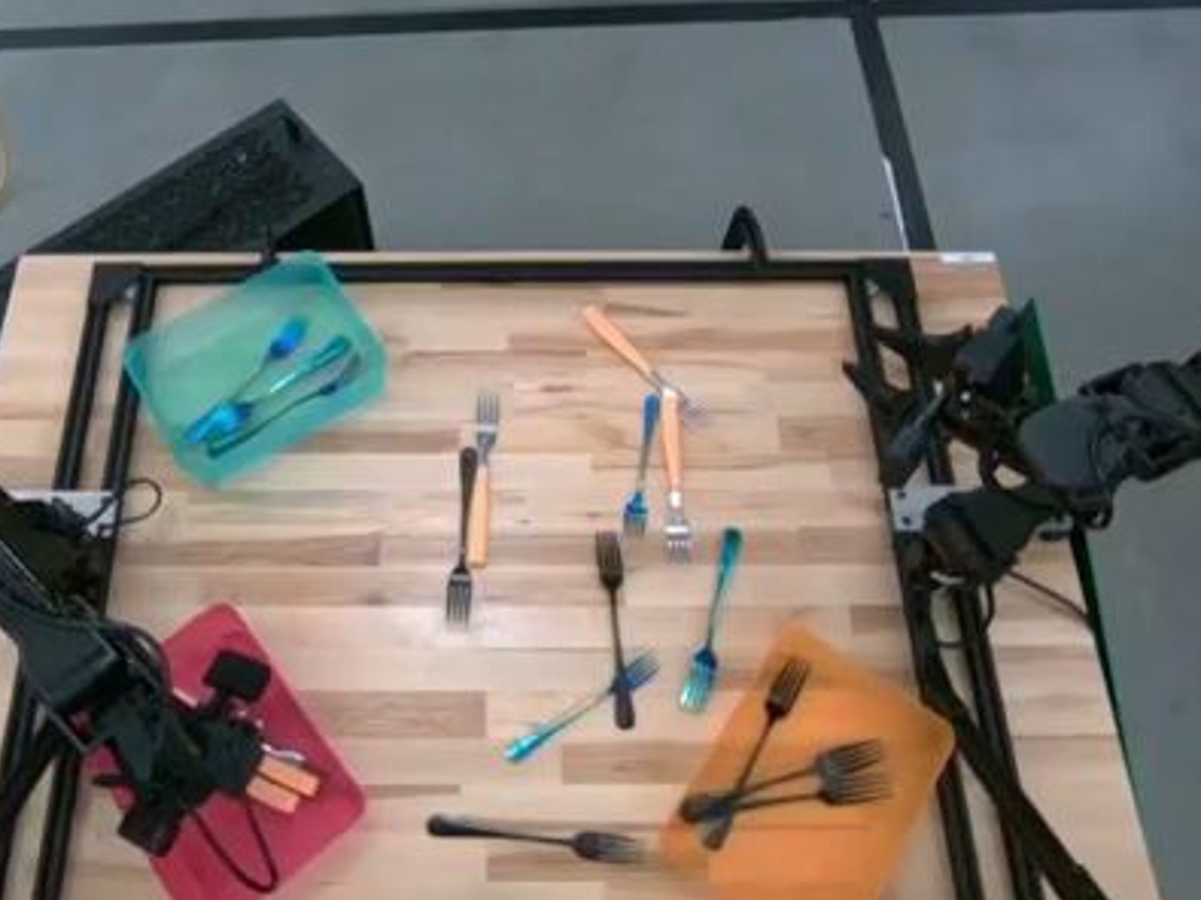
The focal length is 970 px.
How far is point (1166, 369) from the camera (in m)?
0.725
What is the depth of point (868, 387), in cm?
81.1
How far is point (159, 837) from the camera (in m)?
0.823
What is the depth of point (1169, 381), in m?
0.717
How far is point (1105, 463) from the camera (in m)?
0.657
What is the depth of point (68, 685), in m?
0.731
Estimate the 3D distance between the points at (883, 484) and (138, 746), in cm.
62.2
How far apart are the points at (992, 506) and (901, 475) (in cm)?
20.6
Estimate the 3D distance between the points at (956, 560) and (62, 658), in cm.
78.3
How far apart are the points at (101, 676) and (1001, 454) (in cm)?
72.1
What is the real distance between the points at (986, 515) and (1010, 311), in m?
0.210
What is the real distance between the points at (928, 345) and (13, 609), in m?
0.757
